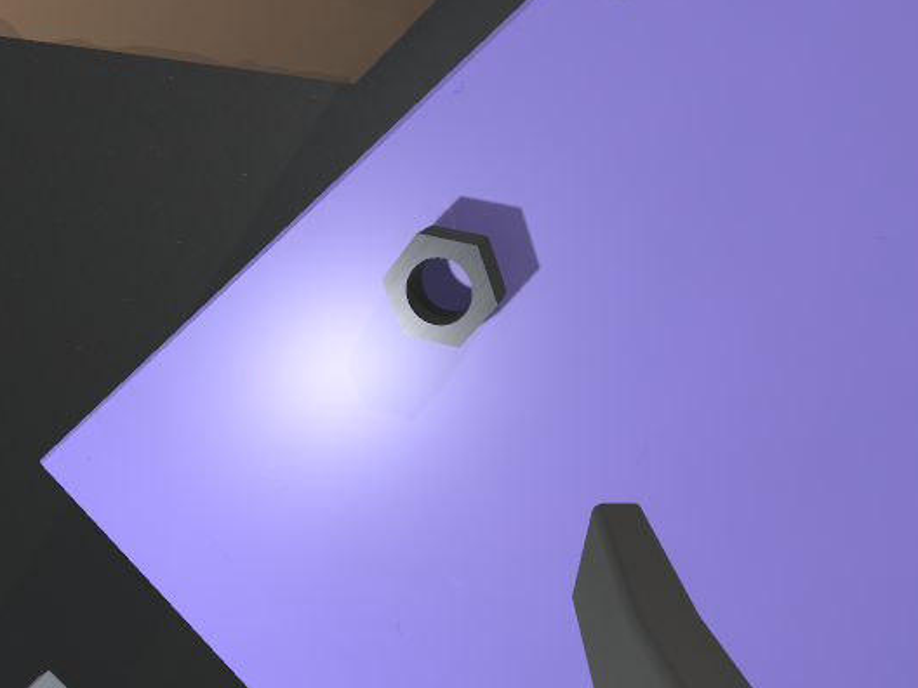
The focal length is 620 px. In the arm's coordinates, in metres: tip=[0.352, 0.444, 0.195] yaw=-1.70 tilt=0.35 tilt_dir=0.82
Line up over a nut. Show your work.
Nut: at (416, 299)
Where the gripper would land: (456, 304)
Error right in the image ~ -0.011 m
Error up in the image ~ 0.004 m
Image right, in the arm's axes = (cos(yaw), sin(yaw)) = (cos(-1.70), sin(-1.70)) = (-0.129, -0.992)
Image up, in the arm's axes = (-sin(yaw), cos(yaw)) = (0.992, -0.129)
Move = error right * image right + error up * image up = -0.011 * (-0.129, -0.992) + 0.004 * (0.992, -0.129) = (0.005, 0.010) m
Target = tip + move = (0.352, 0.444) + (0.005, 0.010) = (0.357, 0.454) m
Length of the move = sqrt(0.005**2 + 0.010**2) = 0.011 m
Lined up already (within 0.02 m)? 0.011 < 0.02, so yes
